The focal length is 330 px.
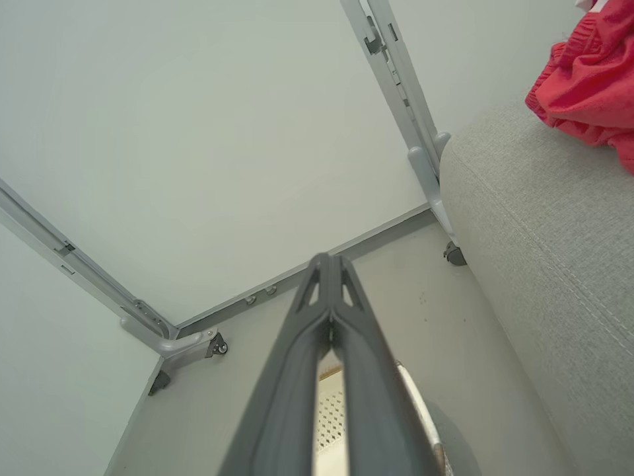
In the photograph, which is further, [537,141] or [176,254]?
[176,254]

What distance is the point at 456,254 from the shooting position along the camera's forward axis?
73.0 centimetres

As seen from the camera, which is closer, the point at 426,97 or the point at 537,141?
the point at 537,141

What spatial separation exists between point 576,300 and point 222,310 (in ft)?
3.46

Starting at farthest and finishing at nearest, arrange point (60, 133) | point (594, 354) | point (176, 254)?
1. point (176, 254)
2. point (60, 133)
3. point (594, 354)

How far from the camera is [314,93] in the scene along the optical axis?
73.0cm

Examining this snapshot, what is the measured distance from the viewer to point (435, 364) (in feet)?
1.98

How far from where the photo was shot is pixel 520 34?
0.66 meters

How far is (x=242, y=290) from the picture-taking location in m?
1.04

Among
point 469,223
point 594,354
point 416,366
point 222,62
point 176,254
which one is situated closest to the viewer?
point 594,354

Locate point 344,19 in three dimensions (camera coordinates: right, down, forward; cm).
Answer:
(5.6, -45.0, 65.6)

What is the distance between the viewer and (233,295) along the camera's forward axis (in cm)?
104.6

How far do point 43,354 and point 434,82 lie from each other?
3.557 feet

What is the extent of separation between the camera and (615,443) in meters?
0.21

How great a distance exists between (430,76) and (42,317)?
1061 mm

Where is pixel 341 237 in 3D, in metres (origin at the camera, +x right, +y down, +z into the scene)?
(0.068, -0.002, 0.929)

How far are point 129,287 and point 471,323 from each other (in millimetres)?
990

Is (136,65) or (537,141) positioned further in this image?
(136,65)

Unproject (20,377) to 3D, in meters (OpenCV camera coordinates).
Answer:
(-0.639, 0.300, 0.671)

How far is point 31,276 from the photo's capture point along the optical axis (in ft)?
2.54

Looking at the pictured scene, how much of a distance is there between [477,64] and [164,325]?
1170 millimetres

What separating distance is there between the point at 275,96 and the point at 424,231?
53.0 cm

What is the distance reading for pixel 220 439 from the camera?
749 mm
